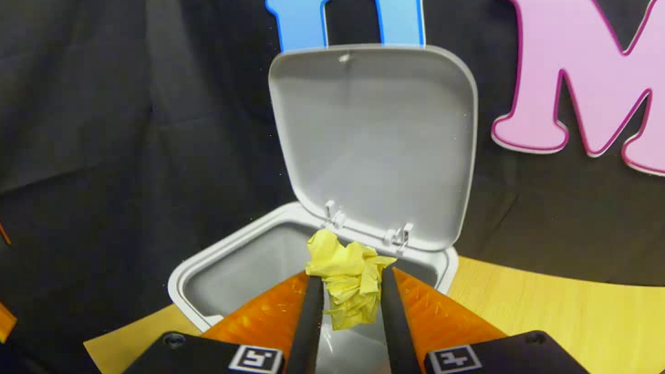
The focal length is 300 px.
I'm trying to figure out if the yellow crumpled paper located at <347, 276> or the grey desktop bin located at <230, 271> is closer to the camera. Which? yellow crumpled paper
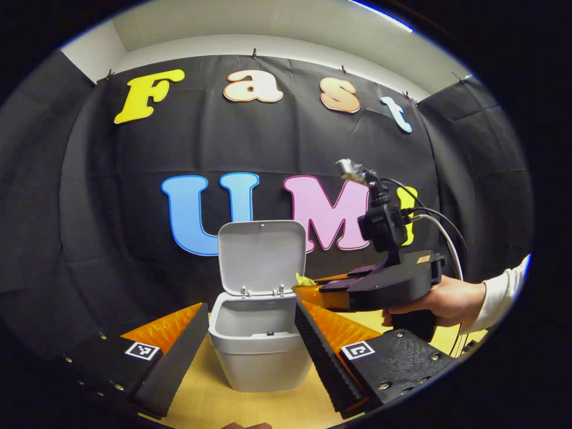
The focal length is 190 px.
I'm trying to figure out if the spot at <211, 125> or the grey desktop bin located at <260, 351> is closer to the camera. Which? grey desktop bin located at <260, 351>
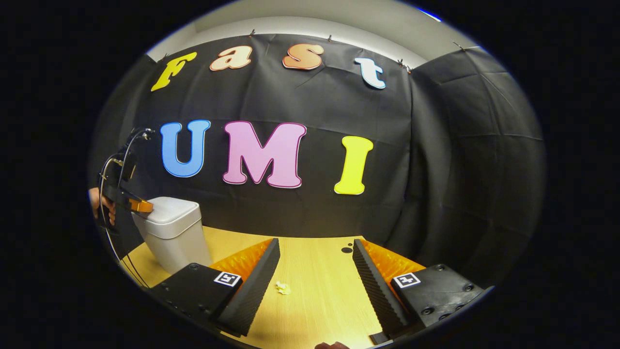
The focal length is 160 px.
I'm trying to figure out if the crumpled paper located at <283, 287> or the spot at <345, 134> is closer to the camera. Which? crumpled paper located at <283, 287>
